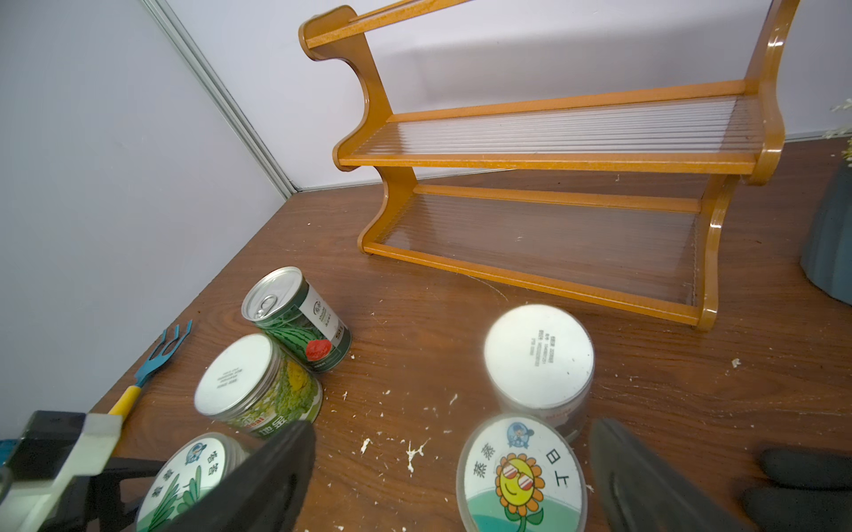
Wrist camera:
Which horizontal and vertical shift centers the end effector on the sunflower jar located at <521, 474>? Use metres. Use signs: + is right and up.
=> [0.055, -0.117]
